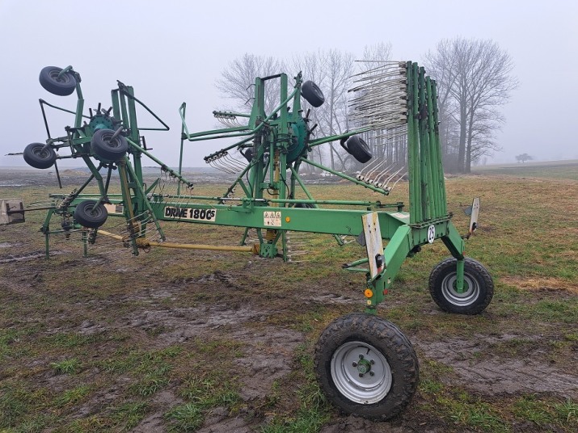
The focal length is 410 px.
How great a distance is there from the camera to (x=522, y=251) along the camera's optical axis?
8.25 meters

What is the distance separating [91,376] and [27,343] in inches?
51.4

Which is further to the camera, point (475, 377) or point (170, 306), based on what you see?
point (170, 306)

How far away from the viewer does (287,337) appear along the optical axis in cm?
457

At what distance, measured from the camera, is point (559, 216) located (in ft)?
39.5

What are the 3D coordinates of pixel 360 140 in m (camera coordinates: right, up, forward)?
(1.00, 1.05, 5.77)

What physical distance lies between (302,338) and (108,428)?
2125mm

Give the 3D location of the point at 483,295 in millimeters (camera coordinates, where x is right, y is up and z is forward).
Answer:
(2325, -941, 4945)

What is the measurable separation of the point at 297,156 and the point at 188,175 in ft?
128

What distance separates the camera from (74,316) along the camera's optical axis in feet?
17.6

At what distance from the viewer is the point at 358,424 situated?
303cm

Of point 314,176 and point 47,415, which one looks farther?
point 314,176

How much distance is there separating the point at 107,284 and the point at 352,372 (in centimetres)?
495

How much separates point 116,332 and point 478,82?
50359 mm

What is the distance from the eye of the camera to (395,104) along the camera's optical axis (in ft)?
12.6

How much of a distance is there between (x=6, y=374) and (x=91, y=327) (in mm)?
1186

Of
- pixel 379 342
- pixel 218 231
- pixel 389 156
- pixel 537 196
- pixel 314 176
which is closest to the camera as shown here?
pixel 379 342

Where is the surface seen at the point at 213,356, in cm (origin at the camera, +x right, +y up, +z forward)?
(-75, -139, 411)

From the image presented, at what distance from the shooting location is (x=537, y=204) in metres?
14.8

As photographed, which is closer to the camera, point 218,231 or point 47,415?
point 47,415

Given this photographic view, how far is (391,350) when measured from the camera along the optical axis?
2.98 metres

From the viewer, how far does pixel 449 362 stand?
12.8 feet

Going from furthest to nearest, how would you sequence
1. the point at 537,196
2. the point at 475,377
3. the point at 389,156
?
the point at 537,196 > the point at 389,156 > the point at 475,377
